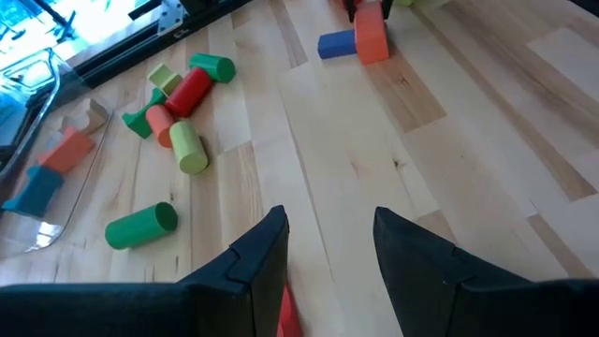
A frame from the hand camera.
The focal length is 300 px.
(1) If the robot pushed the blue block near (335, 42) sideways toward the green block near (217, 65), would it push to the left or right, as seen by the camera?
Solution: Left
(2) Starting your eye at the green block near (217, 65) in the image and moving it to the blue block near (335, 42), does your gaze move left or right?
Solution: Right
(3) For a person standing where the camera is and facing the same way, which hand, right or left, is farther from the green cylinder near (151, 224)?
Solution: Right
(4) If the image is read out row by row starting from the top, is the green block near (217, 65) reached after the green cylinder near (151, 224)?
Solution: No
